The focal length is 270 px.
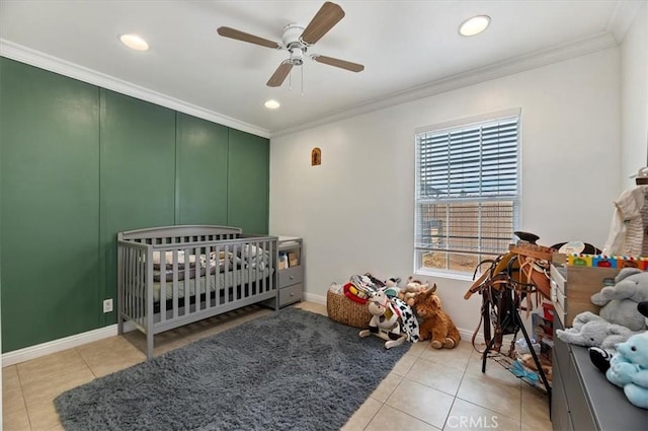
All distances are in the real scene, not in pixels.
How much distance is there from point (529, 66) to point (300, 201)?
2.73m

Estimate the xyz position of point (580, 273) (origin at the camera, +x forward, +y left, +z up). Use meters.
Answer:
(1.04, -1.01, -0.23)

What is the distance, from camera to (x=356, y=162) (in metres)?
3.15

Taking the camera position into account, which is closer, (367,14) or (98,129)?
(367,14)

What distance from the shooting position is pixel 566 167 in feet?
6.61

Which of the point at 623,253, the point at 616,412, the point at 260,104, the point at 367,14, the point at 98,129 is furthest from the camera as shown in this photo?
the point at 260,104

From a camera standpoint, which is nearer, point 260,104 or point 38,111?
point 38,111

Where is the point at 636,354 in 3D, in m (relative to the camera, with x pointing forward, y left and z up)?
(0.68, -0.79, -0.35)

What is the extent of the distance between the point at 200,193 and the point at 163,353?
1.77 m

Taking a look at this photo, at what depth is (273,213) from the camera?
4.05 m

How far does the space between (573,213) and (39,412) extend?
3.75 meters

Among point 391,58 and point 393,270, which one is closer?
point 391,58

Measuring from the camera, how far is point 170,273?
2.34 meters

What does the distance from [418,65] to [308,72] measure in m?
0.95

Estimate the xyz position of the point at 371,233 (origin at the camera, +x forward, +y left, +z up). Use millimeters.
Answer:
(3047, -540, -209)

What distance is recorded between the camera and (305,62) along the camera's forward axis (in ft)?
7.23

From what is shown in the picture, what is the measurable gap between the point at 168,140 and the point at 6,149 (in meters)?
1.20

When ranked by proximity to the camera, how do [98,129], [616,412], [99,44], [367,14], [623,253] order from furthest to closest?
[98,129]
[99,44]
[367,14]
[623,253]
[616,412]

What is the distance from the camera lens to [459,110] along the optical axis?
2471 mm

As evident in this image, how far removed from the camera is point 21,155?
208 centimetres

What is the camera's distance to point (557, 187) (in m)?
2.05

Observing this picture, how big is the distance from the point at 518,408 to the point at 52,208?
3.70 meters

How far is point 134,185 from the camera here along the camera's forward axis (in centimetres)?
269
